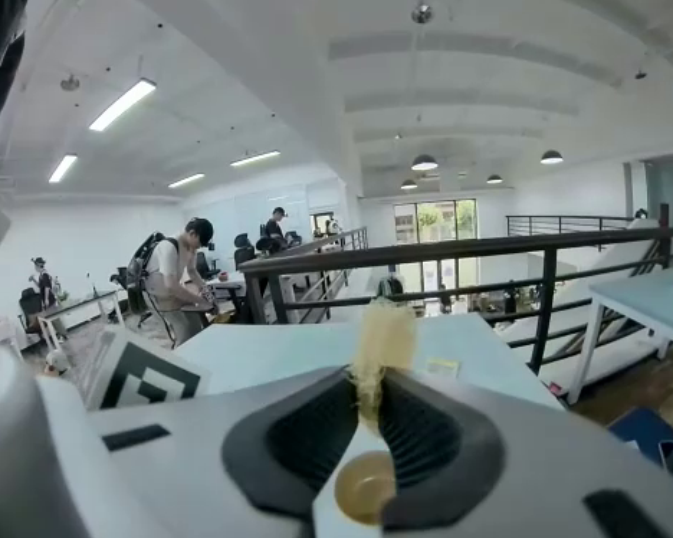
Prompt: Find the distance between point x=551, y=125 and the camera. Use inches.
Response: 124.6 in

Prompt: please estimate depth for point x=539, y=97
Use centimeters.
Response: 244.2 cm

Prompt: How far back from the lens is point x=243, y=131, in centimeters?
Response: 403.3 cm

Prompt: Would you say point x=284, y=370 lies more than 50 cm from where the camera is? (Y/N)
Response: Y

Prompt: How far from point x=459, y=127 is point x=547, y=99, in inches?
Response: 82.3 in

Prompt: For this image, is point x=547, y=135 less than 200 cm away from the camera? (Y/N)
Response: N

